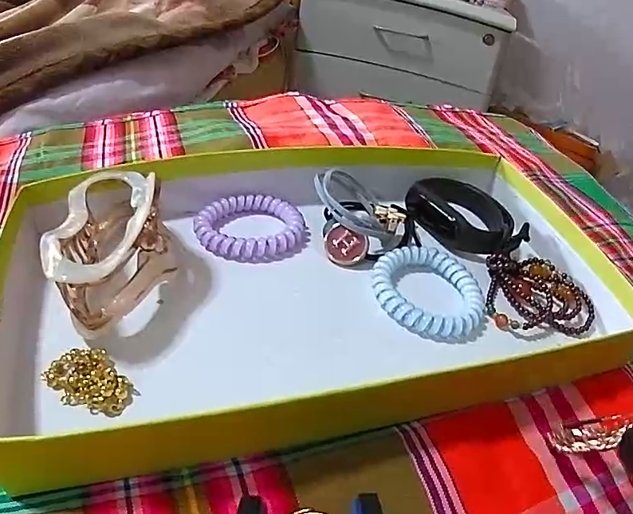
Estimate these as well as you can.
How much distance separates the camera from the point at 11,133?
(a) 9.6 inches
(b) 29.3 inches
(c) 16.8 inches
(c) 16.8 inches
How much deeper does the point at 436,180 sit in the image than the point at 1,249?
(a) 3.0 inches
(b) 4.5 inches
(b) 4.5 inches
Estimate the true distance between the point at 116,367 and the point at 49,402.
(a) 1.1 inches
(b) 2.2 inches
(a) 1.1 inches
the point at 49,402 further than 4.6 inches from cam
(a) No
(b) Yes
(b) Yes
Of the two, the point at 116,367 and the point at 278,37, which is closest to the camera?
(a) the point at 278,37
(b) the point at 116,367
(b) the point at 116,367
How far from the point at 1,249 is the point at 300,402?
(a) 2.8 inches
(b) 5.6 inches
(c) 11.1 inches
(b) 5.6 inches
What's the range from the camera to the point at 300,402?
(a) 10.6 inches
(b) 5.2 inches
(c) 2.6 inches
(b) 5.2 inches
